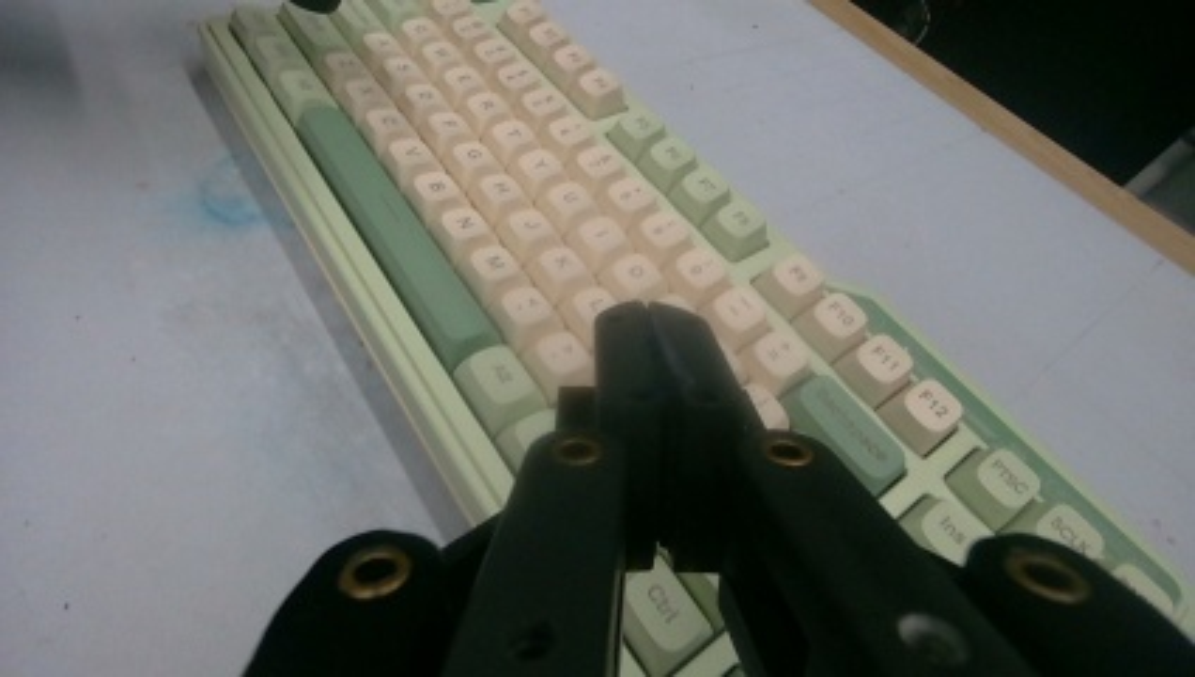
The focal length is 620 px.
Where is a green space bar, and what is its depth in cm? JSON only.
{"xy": [457, 331], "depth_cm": 17.2}
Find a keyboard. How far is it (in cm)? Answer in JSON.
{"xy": [503, 201], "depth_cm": 20.4}
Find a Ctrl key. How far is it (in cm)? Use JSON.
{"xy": [666, 627], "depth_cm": 13.6}
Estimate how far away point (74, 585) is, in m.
0.141
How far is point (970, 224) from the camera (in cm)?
31.2
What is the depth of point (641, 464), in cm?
8.1
